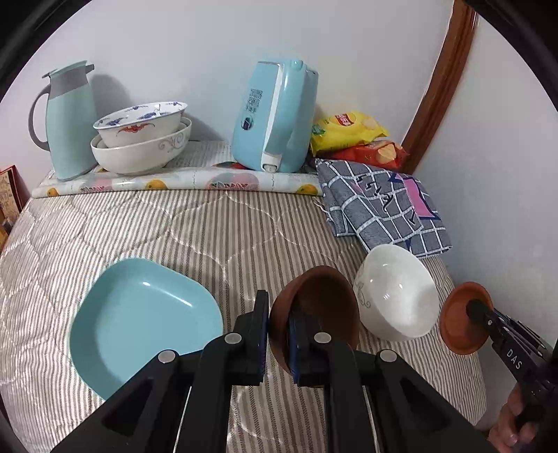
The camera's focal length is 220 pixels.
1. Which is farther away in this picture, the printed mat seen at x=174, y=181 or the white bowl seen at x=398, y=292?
The printed mat, it's more distant.
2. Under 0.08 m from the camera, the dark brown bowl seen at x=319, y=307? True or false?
false
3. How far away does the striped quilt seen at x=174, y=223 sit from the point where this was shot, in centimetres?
I'd estimate 27.0 cm.
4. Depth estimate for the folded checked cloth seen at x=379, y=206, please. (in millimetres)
Depth: 329 mm.
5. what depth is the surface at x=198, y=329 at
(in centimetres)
It's roughly 18.2 cm from the lens.
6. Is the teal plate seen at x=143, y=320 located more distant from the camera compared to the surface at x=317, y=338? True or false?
true
